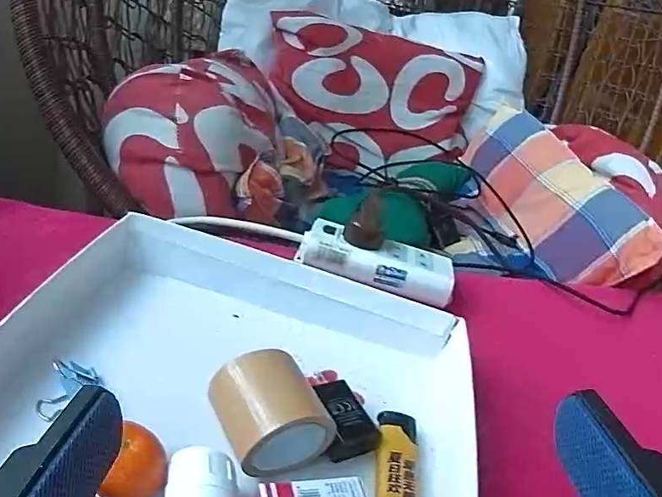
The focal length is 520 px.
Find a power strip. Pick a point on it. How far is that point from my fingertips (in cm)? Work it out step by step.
Where the fingertips would meet: at (336, 386), depth ~ 13.1 cm
Power strip: at (378, 265), depth ~ 41.4 cm
Ahead = object depth - fingertip depth = 41.4 - 13.1 = 28.3 cm
Right of the fingertips ~ 3.3 cm
Down from the fingertips ~ -2.3 cm
Straight-line distance = sqrt(ahead**2 + right**2 + down**2) = sqrt(28.3**2 + 3.3**2 + (-2.3)**2) = 28.6 cm
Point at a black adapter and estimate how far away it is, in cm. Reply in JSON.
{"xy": [345, 419], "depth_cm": 27.3}
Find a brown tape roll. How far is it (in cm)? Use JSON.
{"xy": [273, 415], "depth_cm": 23.1}
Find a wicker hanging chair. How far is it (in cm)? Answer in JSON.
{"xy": [641, 35], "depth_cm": 75.8}
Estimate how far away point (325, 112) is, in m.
0.785
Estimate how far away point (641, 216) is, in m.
0.521
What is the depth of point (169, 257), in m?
0.363
